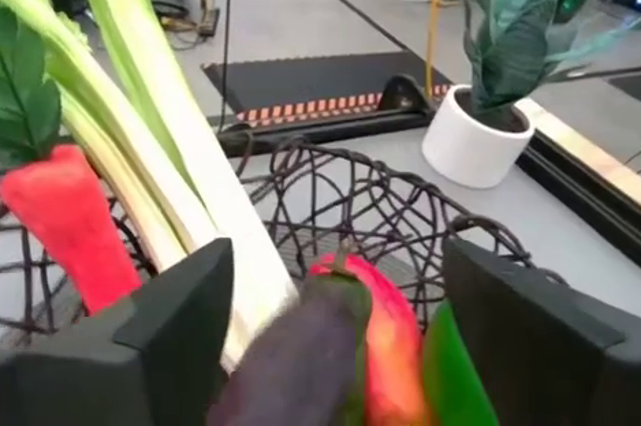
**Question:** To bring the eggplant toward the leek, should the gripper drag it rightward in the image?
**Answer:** no

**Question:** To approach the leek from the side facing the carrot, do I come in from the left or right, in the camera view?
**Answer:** left

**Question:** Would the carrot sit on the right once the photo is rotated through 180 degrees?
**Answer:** yes

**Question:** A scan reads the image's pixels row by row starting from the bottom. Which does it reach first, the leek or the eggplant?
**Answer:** the eggplant

